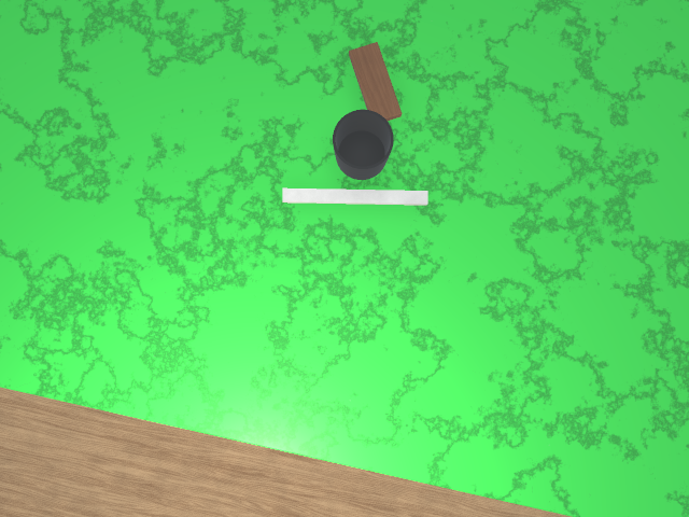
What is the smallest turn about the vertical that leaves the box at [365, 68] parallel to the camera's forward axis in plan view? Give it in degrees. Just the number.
18
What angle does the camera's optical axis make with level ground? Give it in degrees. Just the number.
85
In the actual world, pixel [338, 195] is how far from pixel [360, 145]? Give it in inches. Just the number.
4
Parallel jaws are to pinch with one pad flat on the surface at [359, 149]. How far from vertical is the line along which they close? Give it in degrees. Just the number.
0
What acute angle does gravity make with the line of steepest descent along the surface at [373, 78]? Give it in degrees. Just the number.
90
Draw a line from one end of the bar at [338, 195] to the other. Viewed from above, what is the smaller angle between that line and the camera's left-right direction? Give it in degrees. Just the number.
1
